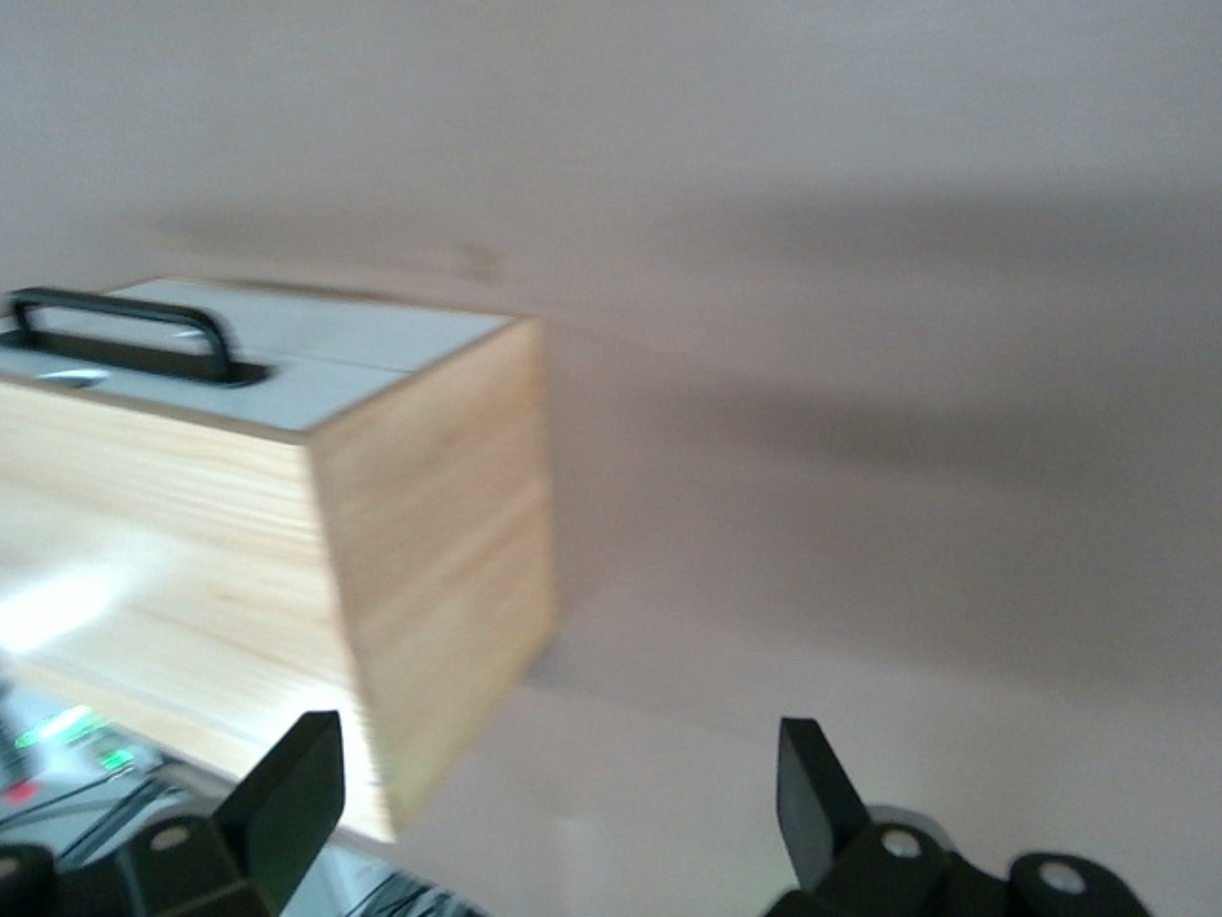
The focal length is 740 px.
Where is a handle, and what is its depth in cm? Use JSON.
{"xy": [218, 367], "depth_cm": 36.4}
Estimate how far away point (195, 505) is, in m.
0.349
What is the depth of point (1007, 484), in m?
0.395
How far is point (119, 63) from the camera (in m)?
0.523
